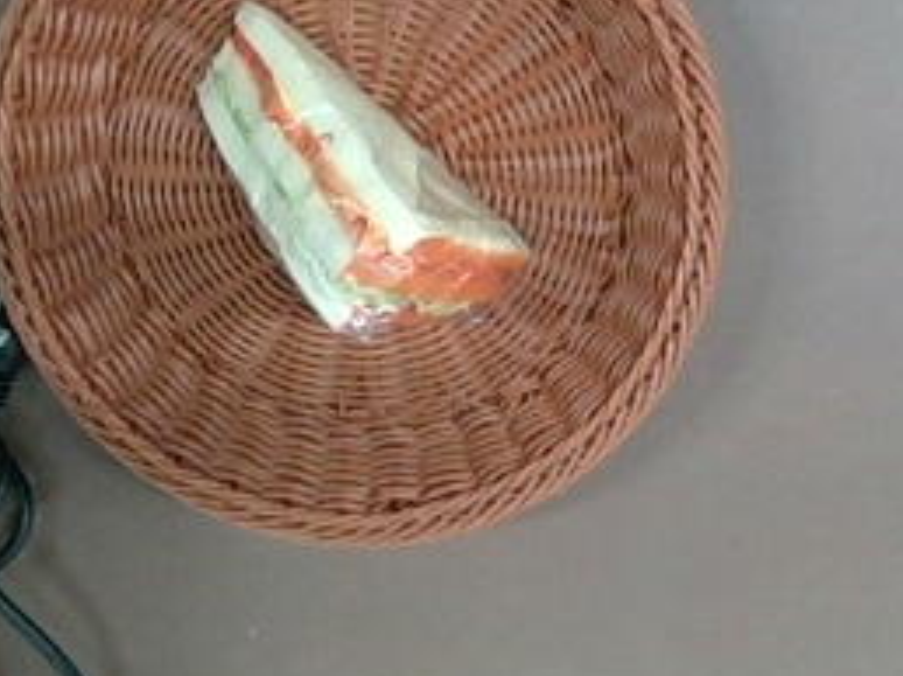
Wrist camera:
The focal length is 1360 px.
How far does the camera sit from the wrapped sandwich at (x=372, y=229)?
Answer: The camera is 46.3 centimeters from the wrapped sandwich at (x=372, y=229).
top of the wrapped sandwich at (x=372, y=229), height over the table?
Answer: It reaches 12.7 centimeters.
